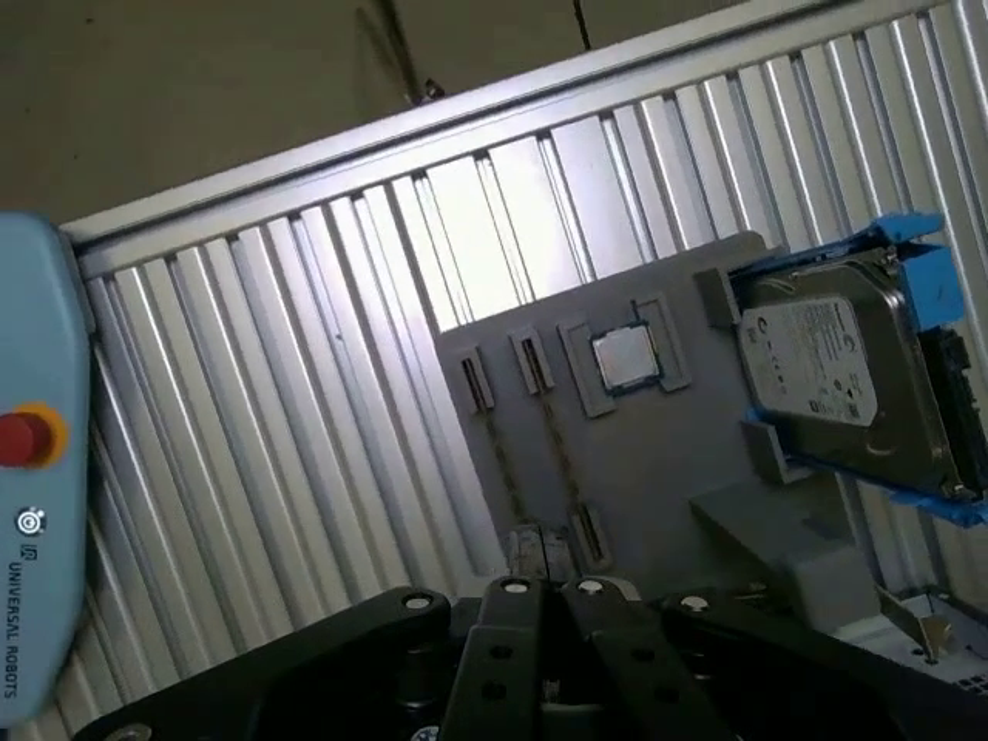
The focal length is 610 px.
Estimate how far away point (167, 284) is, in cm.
36.8
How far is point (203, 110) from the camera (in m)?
1.126
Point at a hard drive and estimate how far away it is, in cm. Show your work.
Location: (852, 354)
Endpoints: (837, 244), (877, 482)
Apparent span = sqrt((877 - 837)^2 + (482 - 244)^2) = 241 px
Real span ≈ 10.6 cm
Depth = focal length * real span / apparent span = 610 * 10.6 / 241 = 26.8 cm
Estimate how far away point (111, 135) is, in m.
1.131
